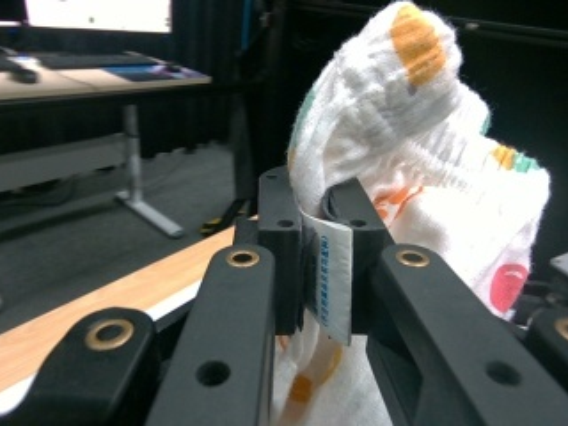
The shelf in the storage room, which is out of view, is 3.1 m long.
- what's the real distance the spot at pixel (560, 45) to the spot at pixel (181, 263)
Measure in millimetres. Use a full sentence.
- Measured in 3D, the distance from the spot at pixel (560, 45) to the spot at pixel (181, 263) is 961mm.
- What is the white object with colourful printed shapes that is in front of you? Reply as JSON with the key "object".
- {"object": "cloth"}
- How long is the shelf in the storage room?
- The shelf in the storage room is 3.1 m long.
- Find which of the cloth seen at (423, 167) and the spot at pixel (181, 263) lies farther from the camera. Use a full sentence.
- Of the cloth seen at (423, 167) and the spot at pixel (181, 263), the one sitting further away is the spot at pixel (181, 263).
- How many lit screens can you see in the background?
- There is one lit screen in the background.
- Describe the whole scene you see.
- A black gripper is holding up a white cloth printed with colourful shapes, with a small label showing between its fingers. Below and to the left is a light wooden surface. In the background there is a desk with a lit screen on a grey floor, against a dark backdrop.
